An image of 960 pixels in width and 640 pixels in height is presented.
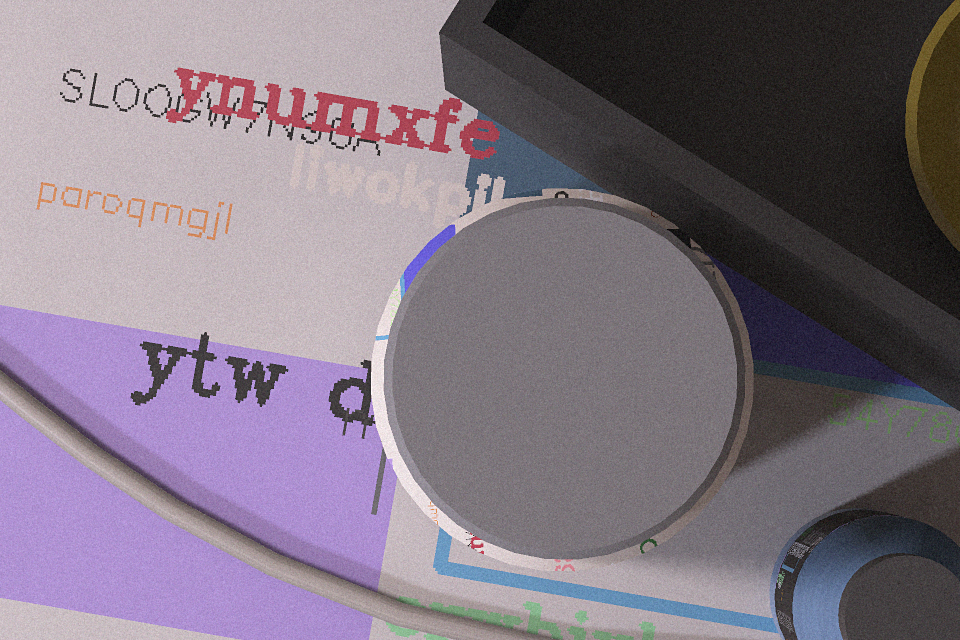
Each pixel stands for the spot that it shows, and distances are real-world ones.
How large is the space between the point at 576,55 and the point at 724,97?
4.1 cm

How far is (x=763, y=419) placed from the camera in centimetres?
80.2

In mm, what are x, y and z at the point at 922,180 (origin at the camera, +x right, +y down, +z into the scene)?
(115, -36, 779)

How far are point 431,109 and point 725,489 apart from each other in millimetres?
129

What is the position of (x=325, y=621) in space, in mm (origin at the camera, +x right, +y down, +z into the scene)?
(-41, 81, 801)

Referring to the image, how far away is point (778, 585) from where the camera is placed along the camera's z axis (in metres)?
0.778

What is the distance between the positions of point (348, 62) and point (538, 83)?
0.131 meters

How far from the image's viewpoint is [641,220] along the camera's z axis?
26.13 inches

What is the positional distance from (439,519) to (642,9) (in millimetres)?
186

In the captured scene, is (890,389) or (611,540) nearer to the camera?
(611,540)

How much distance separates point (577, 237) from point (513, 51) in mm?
51

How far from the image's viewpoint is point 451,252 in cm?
66.3

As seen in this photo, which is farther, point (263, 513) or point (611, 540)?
point (263, 513)

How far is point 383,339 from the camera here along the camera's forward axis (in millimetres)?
680

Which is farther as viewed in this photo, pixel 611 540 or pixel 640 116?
pixel 640 116

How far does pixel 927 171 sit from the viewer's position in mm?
782

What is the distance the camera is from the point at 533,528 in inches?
26.02

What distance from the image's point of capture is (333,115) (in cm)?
80.5

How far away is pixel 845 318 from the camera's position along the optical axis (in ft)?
2.462

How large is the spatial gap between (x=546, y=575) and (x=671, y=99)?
13.2cm

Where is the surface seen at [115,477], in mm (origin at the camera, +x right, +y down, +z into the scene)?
(-97, 42, 796)
